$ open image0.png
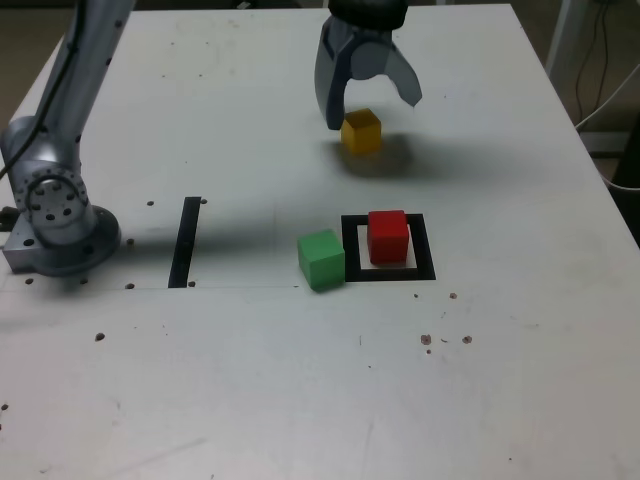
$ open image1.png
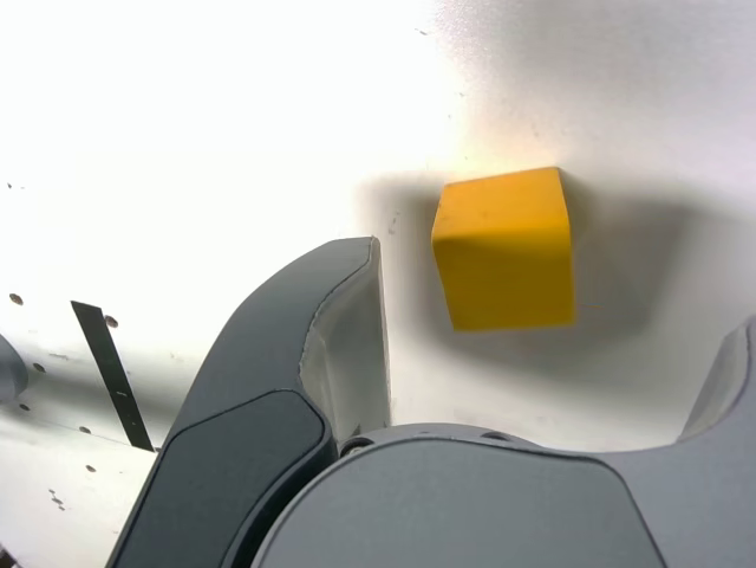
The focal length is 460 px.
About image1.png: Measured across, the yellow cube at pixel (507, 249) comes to 0.040 m.
